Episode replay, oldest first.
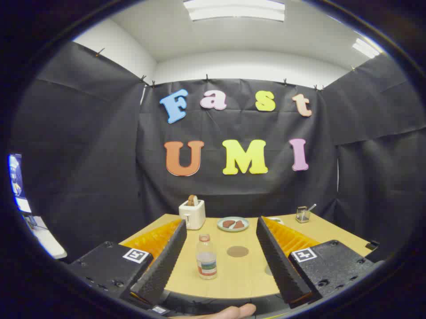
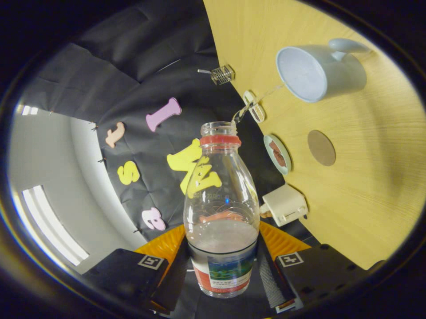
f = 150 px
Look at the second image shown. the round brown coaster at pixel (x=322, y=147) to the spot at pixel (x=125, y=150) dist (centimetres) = 128.1
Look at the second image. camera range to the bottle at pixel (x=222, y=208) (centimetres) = 9.1
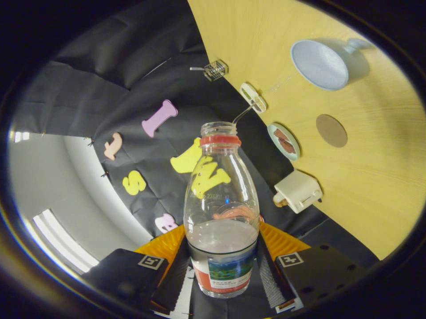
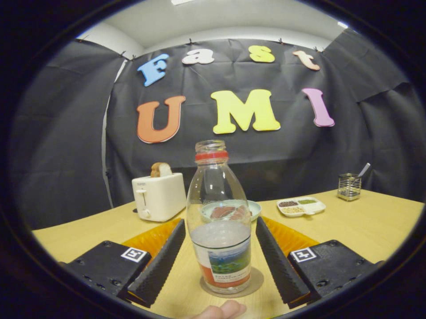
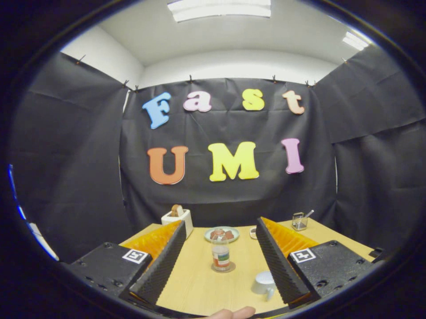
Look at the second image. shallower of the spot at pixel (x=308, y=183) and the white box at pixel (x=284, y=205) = spot at pixel (x=308, y=183)
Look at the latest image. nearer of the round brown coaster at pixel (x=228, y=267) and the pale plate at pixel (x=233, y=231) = round brown coaster
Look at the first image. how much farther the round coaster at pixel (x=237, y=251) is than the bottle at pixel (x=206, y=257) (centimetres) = 16.8
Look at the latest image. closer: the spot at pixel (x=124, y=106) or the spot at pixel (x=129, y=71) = spot at pixel (x=124, y=106)
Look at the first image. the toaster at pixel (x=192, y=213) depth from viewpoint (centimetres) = 74.7
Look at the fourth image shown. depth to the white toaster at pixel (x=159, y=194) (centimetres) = 39.8
